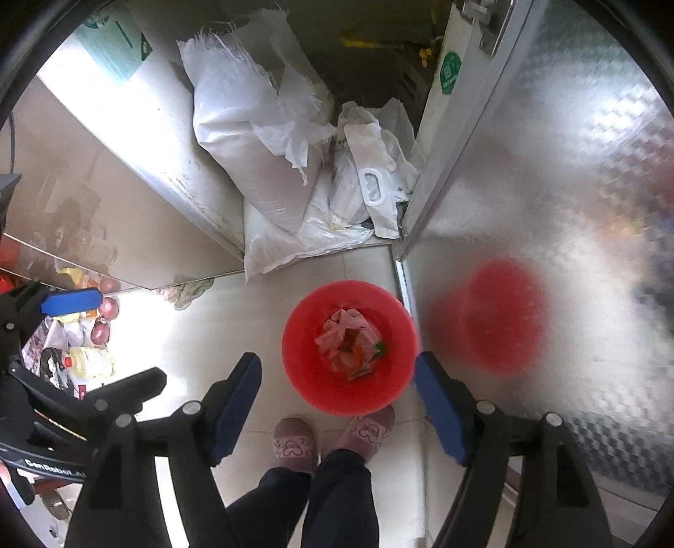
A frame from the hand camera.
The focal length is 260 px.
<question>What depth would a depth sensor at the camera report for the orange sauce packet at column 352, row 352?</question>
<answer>Roughly 578 mm</answer>
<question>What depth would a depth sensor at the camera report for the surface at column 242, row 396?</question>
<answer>Roughly 90 mm</answer>
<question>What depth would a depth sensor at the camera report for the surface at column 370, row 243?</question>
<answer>Roughly 582 mm</answer>
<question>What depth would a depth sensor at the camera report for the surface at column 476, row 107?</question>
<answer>Roughly 157 mm</answer>
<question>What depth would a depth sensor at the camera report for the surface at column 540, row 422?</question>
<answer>Roughly 63 mm</answer>
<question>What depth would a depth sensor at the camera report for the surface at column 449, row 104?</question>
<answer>Roughly 190 mm</answer>
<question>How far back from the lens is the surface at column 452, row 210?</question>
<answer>Roughly 277 mm</answer>
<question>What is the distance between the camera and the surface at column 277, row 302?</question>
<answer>Roughly 654 mm</answer>
